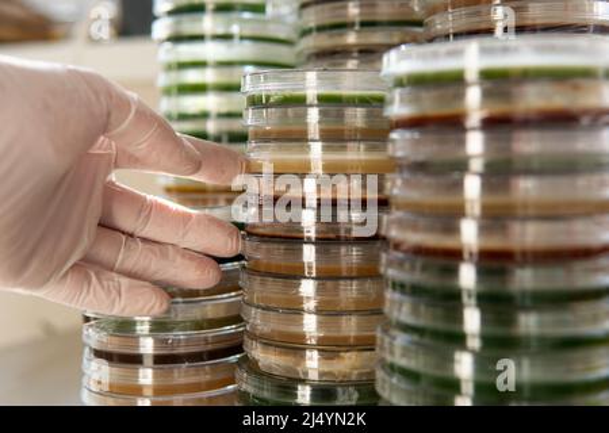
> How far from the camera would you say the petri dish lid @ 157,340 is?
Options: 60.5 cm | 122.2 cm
60.5 cm
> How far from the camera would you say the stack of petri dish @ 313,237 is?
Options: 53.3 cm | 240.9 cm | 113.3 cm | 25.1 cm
53.3 cm
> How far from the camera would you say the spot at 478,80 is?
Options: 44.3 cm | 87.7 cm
44.3 cm
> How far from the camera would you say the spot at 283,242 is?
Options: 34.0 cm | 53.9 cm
53.9 cm
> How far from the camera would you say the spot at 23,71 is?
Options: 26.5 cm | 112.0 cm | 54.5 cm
54.5 cm
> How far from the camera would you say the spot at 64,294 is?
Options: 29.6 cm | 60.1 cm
60.1 cm
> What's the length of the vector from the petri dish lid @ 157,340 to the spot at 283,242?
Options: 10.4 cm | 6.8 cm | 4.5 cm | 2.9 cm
10.4 cm
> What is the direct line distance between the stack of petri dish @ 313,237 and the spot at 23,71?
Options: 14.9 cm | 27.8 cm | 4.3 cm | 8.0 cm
14.9 cm
